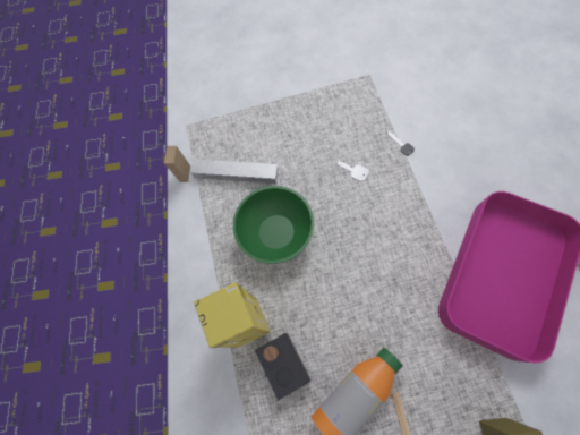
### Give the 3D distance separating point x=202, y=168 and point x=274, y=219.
5.4 inches.

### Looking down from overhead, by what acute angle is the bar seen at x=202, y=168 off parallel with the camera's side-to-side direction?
7 degrees.

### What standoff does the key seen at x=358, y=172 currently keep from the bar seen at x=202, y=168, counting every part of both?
3.6 inches.

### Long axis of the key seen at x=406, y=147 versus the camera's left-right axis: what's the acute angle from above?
52 degrees.

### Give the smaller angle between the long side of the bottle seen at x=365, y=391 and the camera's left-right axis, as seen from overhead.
45 degrees.

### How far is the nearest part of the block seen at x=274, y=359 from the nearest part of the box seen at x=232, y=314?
0.5 inches.

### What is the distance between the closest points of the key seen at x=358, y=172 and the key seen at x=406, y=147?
2.4 inches.

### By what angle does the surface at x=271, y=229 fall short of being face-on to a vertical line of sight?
0 degrees.

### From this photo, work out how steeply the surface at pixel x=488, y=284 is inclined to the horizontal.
0 degrees.

